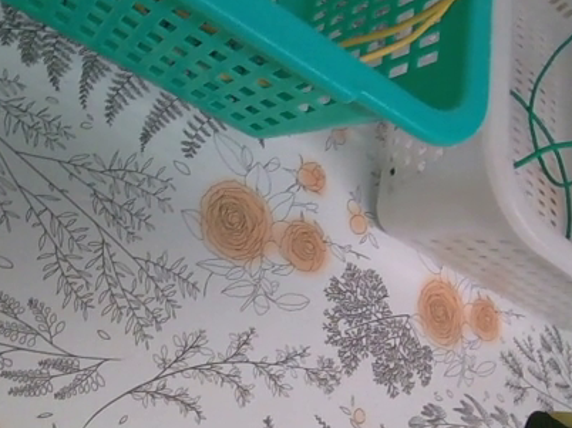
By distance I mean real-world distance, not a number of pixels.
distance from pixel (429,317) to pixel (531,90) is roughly 24 centimeters
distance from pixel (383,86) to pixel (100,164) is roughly 12 centimeters
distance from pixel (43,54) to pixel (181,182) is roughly 8 centimeters
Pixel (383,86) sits 18 centimeters from the camera.
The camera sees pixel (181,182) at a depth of 25 centimeters.
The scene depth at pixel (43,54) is 23 centimeters.
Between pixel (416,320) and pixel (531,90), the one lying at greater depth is pixel (531,90).
